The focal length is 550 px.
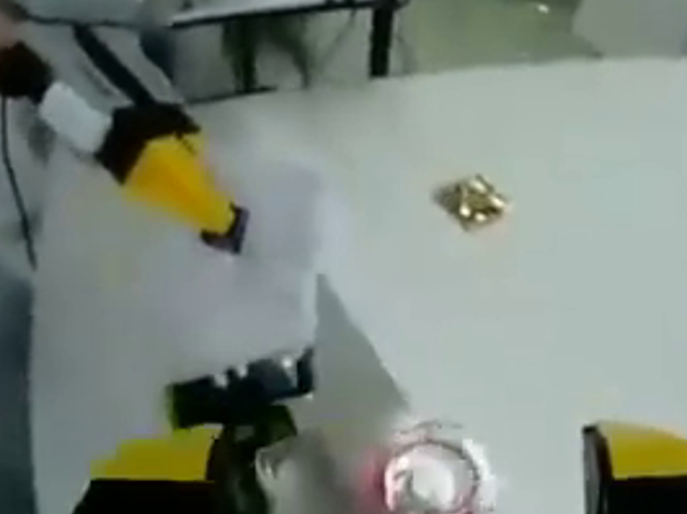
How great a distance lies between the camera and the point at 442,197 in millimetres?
538

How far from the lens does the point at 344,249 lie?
47.8cm

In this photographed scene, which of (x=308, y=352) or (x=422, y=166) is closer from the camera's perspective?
(x=308, y=352)

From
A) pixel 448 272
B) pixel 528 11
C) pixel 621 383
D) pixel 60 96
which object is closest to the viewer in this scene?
pixel 60 96

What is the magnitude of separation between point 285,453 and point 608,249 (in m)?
0.393

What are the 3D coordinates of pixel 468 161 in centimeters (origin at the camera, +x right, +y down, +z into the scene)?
(13.8, -10.5, 58.6)

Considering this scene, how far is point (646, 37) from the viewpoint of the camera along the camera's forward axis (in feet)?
7.339

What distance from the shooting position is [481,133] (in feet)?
2.083

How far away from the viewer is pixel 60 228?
0.487 m

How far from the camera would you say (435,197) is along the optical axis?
537 millimetres

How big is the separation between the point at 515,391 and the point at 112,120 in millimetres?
310

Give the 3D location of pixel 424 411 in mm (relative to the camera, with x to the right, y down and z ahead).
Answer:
(53, 106, 360)

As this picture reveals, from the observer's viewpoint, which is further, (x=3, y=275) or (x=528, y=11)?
(x=528, y=11)

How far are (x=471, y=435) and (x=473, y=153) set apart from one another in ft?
1.161

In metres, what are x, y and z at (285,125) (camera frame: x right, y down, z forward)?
(-0.071, -0.155, 0.636)

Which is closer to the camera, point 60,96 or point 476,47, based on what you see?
point 60,96

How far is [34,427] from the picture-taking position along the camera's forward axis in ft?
1.093

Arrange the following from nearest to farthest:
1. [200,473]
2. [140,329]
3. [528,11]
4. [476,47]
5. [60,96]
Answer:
[200,473]
[60,96]
[140,329]
[476,47]
[528,11]

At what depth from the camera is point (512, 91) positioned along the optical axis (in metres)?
0.722

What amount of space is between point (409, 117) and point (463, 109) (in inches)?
3.15

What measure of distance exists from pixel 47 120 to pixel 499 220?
0.415m

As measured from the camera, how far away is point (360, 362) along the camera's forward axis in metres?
0.176

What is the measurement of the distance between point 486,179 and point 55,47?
0.454 meters
